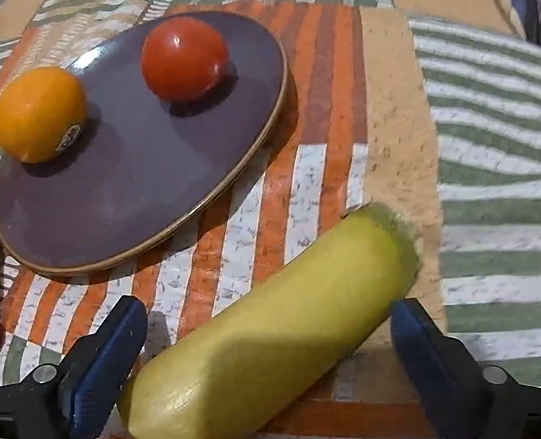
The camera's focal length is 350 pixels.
Operator: How do pixel (x=481, y=57) and pixel (x=9, y=0) compare, which is closer to the camera?
Robot: Pixel (x=481, y=57) is closest.
Operator: As seen in the photo, which lies farther from the camera: pixel (x=273, y=427) or pixel (x=312, y=94)?
Robot: I'd go with pixel (x=312, y=94).
Operator: Identify whichever of pixel (x=269, y=434) and pixel (x=402, y=65) lies farther from the camera.
Robot: I think pixel (x=402, y=65).
